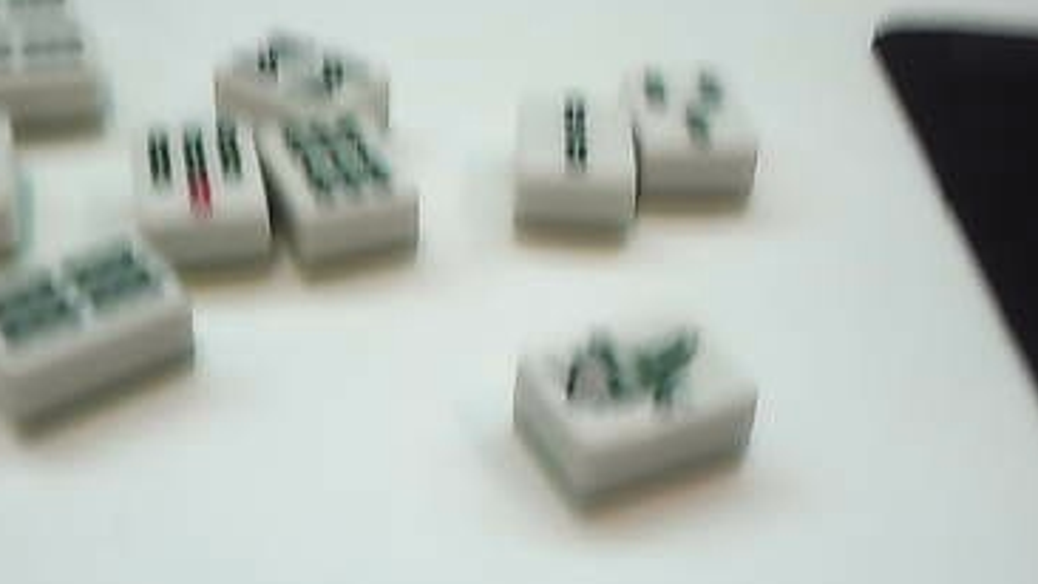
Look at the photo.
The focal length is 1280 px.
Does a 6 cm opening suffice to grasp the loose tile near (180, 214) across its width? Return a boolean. True
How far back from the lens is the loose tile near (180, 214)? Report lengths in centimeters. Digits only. 31.6
